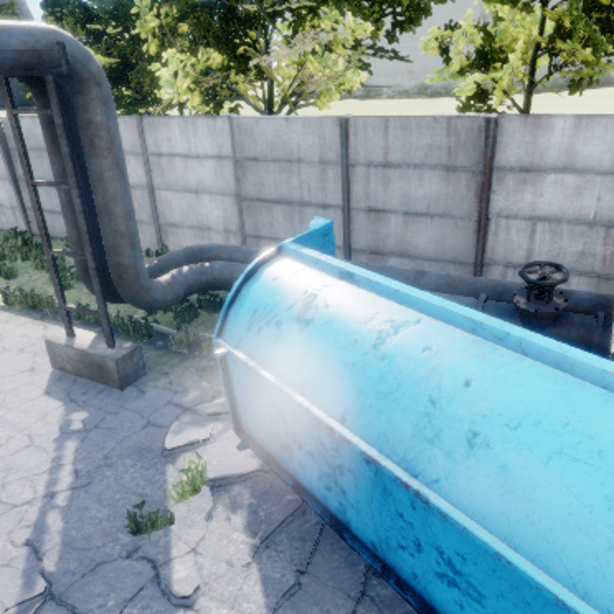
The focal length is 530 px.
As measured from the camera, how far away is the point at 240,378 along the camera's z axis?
588 centimetres

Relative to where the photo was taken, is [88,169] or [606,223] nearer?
[88,169]

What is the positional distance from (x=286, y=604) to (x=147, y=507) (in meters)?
2.15

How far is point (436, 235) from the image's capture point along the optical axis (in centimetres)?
1097

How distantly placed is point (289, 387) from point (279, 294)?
3.64ft

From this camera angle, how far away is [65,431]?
25.3ft

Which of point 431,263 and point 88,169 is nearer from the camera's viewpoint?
point 88,169

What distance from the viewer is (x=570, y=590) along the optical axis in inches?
114

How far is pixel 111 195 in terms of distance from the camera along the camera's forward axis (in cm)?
819

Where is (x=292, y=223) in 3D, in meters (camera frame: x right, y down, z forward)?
(-0.34, -1.96, 12.52)

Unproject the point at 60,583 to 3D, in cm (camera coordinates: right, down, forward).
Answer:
(-256, 287, 536)

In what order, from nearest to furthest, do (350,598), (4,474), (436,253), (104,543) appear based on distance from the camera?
(350,598), (104,543), (4,474), (436,253)

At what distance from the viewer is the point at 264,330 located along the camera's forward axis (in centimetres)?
538

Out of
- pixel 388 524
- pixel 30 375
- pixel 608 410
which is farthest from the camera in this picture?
pixel 30 375

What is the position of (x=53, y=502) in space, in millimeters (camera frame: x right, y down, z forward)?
(-3134, 2422, 6417)

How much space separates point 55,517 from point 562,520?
555 centimetres

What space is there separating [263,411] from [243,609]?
1.91m

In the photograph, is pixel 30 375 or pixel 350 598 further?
pixel 30 375

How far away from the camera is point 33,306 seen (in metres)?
11.9

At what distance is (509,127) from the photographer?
964 cm

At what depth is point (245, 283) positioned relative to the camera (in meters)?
5.98

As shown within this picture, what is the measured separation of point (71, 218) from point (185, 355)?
9.97 ft

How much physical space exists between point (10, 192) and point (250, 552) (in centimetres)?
1595
